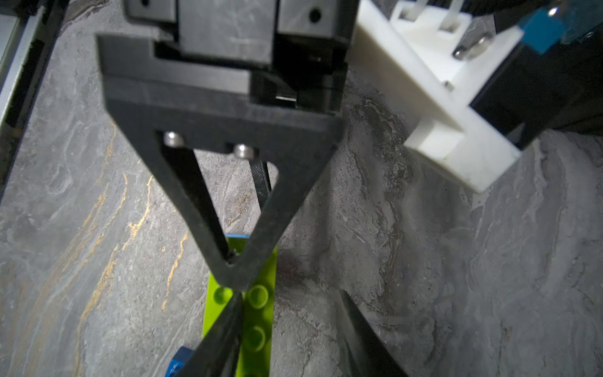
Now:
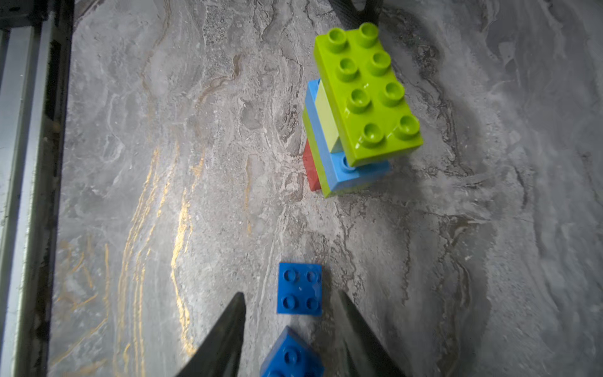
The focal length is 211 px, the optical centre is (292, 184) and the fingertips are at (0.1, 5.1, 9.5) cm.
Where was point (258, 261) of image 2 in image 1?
[161, 339]
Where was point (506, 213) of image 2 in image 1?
[407, 364]
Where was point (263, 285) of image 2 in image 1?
[158, 364]
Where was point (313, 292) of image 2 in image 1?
out of view
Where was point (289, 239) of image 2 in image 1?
[198, 326]
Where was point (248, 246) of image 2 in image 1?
[157, 321]
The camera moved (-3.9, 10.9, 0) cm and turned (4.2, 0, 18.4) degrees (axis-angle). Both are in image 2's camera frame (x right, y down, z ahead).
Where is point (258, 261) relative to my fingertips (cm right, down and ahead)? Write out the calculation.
In image 1: (161, 339)
Lens distortion: small
With the camera's turn undone = (161, 339) rotated by (-4.2, 0, -18.4) degrees = (214, 401)
Disparity in y = 401 − 261 = 140 px
Pixels from centre = 401 − 184 = 217 px
Depth = (focal length × move down − pixels from centre × move ahead) / disparity = (211 × 10.9 − 217 × 0) / 140 = (2299.9 − 0) / 140 = 2299.9 / 140 = 16.4 cm
Right of the camera ≈ -2.6 cm
Down from the camera ≈ 5.5 cm
Offset = (right, down, depth) − fingertips = (-2.6, 5.5, 16.4) − (0.1, 5.1, 9.5) = (-2.7, 0.4, 6.9) cm
Would the fingertips close on that exact spot? no
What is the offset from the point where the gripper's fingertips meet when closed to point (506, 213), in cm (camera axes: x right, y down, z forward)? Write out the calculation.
In image 1: (407, 364)
Lens distortion: small, but non-square pixels can throw off triangulation
Depth ≈ 19.9 cm
Right of the camera = (x − centre x) × depth / focal length = (506 − 292) × 19.9 / 211 = 20.2 cm
Down from the camera = (y − centre y) × depth / focal length = (213 − 184) × 19.9 / 211 = 2.7 cm
Offset = (right, down, depth) − fingertips = (20.2, 2.7, 19.9) − (0.1, 5.1, 9.5) = (20.1, -2.4, 10.4) cm
Would the fingertips close on that exact spot? no
